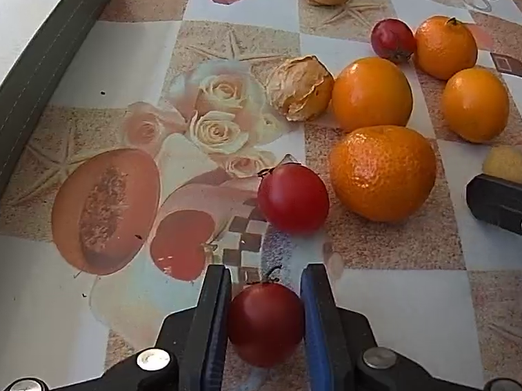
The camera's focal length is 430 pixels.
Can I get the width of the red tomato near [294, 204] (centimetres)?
around 2.2 cm
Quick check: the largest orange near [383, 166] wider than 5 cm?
no
